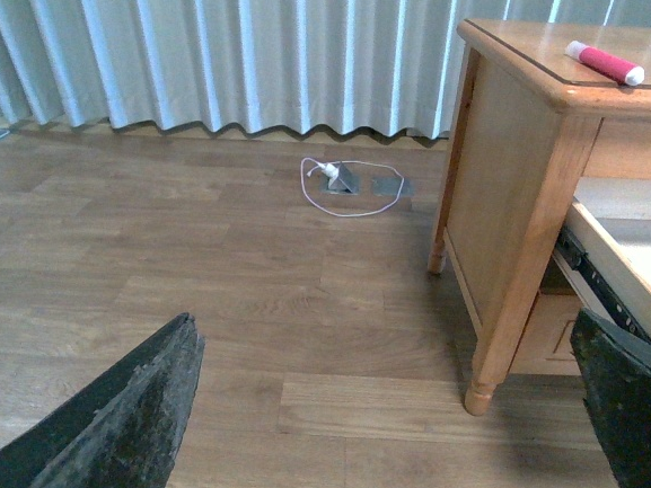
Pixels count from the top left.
> Which is more close to camera, the pink marker or the spot at x=163, y=475?
the spot at x=163, y=475
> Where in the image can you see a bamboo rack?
no bamboo rack visible
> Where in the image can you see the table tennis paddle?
not visible
